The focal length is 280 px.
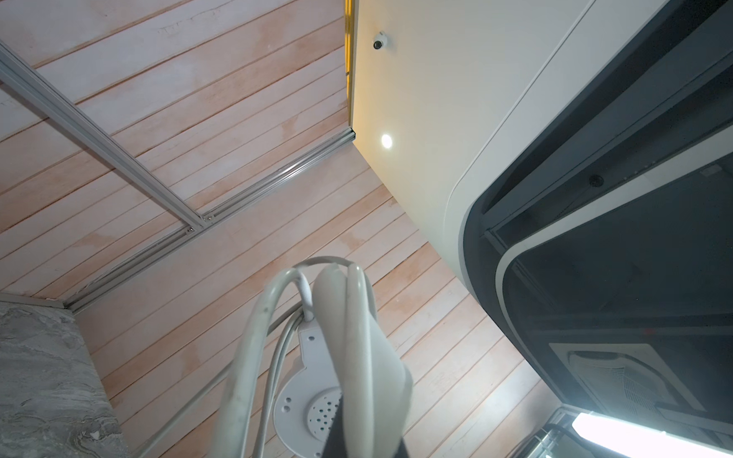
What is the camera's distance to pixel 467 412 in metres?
0.759

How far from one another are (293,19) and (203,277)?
0.678m

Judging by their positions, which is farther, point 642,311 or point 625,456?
point 642,311

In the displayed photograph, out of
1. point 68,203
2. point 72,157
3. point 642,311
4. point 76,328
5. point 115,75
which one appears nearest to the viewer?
point 115,75

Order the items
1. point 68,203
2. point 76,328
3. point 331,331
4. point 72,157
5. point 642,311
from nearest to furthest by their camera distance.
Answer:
point 331,331, point 72,157, point 68,203, point 76,328, point 642,311

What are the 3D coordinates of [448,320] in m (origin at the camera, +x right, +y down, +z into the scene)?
(0.248, 0.261, 0.849)

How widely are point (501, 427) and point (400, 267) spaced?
489mm

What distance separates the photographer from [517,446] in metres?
0.730

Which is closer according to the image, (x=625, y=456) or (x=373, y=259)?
(x=625, y=456)

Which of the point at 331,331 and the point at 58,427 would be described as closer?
the point at 331,331

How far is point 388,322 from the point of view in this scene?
32.95 inches

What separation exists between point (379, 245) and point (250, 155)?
1.508 feet

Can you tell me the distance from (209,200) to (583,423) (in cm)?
111.7

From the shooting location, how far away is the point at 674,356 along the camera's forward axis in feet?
5.671

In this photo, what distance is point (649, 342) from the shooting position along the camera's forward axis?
69.71 inches

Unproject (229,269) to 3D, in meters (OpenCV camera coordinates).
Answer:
(-0.415, 0.117, 0.842)

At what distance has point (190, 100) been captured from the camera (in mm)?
592

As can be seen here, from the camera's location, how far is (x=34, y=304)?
643 mm

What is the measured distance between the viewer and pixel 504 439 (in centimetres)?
73.8

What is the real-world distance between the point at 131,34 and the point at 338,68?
462mm

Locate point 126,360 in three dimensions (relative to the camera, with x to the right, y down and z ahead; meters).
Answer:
(-0.650, 0.332, 0.738)

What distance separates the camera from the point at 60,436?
51.7 centimetres

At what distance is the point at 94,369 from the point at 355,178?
2.802ft
